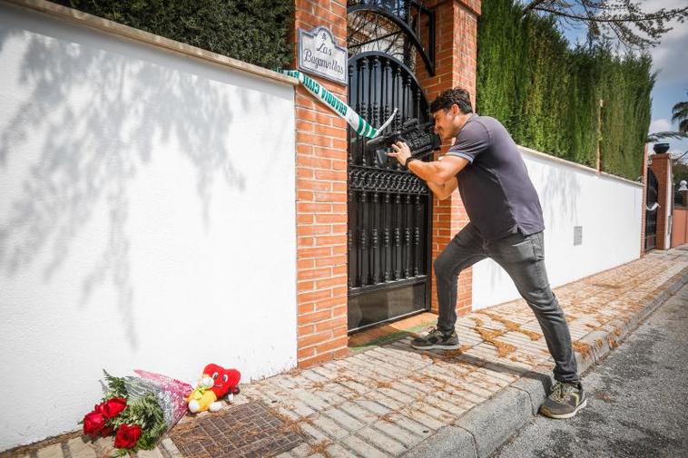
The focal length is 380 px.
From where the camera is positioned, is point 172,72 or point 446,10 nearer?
point 172,72

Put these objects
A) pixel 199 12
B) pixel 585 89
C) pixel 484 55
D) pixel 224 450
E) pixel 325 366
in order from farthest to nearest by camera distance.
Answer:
pixel 585 89
pixel 484 55
pixel 325 366
pixel 199 12
pixel 224 450

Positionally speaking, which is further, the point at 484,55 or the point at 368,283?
the point at 484,55

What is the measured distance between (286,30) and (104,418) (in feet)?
8.95

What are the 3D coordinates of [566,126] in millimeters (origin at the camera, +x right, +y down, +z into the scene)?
(4025, -1853, 6828)

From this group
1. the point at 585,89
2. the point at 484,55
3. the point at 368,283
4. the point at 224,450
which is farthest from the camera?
the point at 585,89

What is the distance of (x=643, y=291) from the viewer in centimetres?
626

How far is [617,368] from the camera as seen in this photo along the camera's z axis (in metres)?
3.45

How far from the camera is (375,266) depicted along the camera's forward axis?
12.9 feet

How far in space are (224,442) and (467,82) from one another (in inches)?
170

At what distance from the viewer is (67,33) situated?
6.29 ft

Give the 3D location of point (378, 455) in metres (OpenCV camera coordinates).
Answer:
(0.17, 1.12, 1.87)

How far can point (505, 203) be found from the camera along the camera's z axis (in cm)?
259

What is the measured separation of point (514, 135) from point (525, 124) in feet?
1.46

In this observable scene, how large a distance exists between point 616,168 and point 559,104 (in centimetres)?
403

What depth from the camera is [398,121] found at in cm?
416

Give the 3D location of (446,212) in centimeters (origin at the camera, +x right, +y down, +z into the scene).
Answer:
(119, -19, 441)

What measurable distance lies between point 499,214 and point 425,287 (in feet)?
6.94

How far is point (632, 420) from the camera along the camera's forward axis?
2.55m

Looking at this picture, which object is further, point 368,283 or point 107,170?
point 368,283

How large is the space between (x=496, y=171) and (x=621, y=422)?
1.87 m

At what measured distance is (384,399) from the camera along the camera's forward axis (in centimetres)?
246

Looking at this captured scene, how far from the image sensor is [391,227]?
4.11m
